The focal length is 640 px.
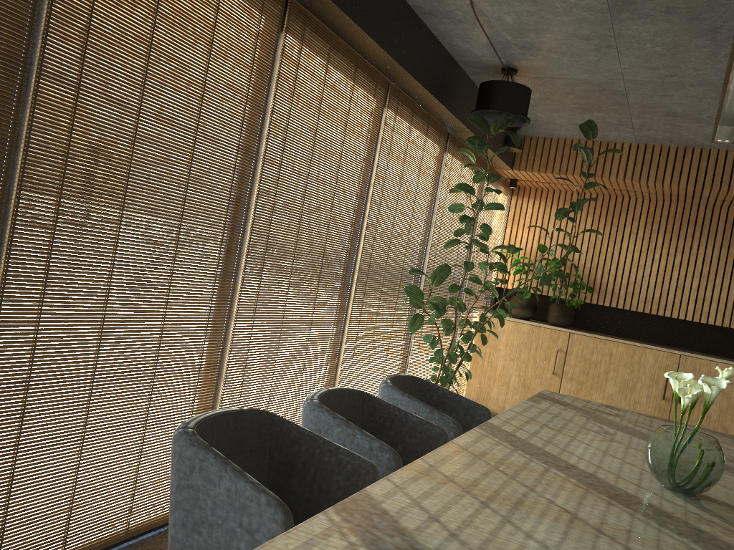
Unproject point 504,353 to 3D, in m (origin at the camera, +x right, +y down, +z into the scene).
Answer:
(1.77, 1.01, 8.15)

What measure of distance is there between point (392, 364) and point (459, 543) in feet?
14.1

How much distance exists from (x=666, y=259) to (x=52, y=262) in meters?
7.36

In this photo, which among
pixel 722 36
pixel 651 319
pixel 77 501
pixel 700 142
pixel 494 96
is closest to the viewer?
pixel 77 501

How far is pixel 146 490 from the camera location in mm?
3288

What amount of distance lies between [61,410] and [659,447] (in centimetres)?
251

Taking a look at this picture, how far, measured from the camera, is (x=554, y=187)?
8379 millimetres

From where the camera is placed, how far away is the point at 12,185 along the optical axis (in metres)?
2.40

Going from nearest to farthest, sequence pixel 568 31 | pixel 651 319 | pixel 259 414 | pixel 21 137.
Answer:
pixel 21 137
pixel 259 414
pixel 568 31
pixel 651 319

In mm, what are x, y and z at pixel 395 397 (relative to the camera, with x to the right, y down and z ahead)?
(170, 734, 3819)

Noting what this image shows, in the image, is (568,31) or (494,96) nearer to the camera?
(568,31)

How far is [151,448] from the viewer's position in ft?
10.7

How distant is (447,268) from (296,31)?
2734 millimetres

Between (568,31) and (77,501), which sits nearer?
(77,501)

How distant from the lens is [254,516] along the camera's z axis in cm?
204

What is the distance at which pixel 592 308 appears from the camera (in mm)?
8487

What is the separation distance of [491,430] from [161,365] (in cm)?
169

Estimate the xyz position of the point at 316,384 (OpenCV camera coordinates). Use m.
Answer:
(-0.38, 0.81, 4.73)

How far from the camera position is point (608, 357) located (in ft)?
25.0

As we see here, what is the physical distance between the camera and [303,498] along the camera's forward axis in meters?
2.64

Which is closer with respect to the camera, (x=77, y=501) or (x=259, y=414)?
(x=259, y=414)

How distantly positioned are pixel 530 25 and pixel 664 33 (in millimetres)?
888

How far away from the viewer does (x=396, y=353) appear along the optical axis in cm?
635
